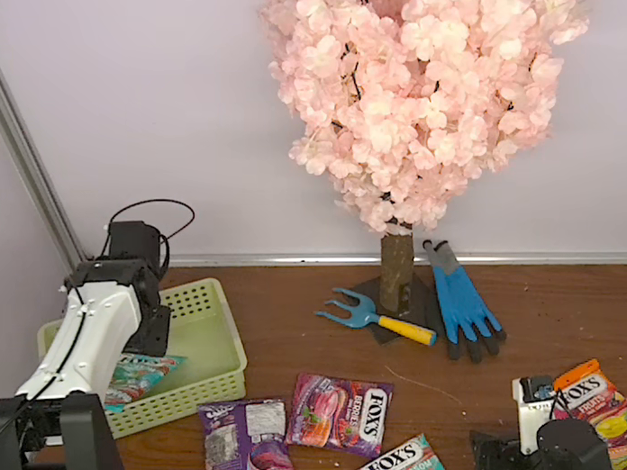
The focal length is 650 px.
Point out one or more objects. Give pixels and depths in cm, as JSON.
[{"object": "artificial pink blossom tree", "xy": [422, 27], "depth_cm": 66.2}, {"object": "blue grey gardening glove", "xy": [465, 320], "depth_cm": 111.5}, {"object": "teal garden fork yellow handle", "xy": [358, 319], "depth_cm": 113.5}]
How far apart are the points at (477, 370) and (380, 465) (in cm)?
25.1
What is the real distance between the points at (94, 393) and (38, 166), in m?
0.69
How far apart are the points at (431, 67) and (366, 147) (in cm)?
10.8
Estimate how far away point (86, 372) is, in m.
0.57
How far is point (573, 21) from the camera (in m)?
0.69
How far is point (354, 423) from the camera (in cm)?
98.0
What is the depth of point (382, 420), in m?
0.99
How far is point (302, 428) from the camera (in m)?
0.98
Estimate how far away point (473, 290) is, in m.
1.17
